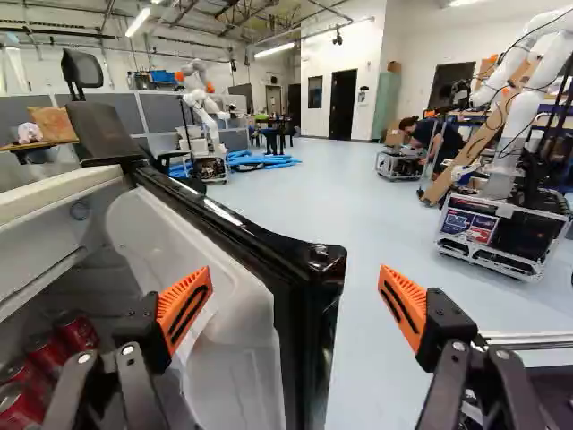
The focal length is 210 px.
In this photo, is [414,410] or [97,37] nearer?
[414,410]

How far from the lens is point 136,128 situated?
2967mm

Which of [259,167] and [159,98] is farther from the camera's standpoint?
[259,167]

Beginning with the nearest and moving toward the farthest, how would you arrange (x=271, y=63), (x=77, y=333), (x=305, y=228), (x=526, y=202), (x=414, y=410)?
1. (x=77, y=333)
2. (x=414, y=410)
3. (x=526, y=202)
4. (x=305, y=228)
5. (x=271, y=63)

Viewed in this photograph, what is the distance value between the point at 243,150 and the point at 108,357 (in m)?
4.42

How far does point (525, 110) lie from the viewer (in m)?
1.07

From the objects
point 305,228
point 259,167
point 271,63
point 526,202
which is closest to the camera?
point 526,202

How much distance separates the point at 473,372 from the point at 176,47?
330.71 inches

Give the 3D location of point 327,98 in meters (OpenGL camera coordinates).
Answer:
(1.027, 4.047, -6.866)

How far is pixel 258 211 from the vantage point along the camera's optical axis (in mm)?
2225

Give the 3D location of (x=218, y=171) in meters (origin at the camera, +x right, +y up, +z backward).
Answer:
(-1.112, 0.760, -3.114)

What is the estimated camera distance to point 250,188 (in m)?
2.90

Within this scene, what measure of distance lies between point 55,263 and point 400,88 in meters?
7.42

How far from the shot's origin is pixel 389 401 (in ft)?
2.43

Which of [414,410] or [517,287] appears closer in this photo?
[414,410]

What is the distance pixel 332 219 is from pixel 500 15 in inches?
241.03

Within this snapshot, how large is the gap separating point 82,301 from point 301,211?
179.8cm

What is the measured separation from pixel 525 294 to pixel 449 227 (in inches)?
19.96

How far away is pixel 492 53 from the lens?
440.5 centimetres

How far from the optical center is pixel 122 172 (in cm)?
39.5

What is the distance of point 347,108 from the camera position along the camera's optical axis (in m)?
6.60

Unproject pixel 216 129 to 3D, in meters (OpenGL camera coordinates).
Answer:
(-1.100, 1.313, -2.970)

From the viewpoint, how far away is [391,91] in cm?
589.3
